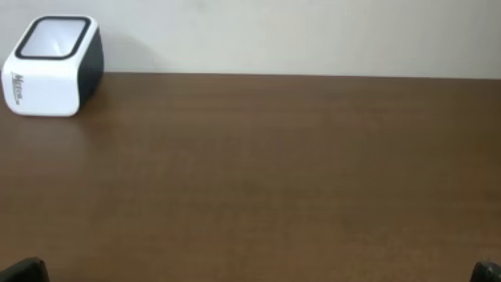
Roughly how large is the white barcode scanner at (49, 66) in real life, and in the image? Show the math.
Physical size: about 11.7 cm
Opposite edges: (4, 66), (102, 66)
Apparent size = 102 - 4 = 98 px
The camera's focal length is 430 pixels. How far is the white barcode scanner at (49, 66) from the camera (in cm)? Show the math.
Distance from the camera = focal length * physical size / apparent size = 430 * 11.7 / 98 = 51.3 cm
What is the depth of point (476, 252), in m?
0.333
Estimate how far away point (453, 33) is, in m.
0.601
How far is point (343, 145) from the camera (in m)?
0.466
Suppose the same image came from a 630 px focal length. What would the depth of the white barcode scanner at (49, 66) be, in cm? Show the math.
Distance from the camera = focal length * physical size / apparent size = 630 * 11.7 / 98 = 75.2 cm
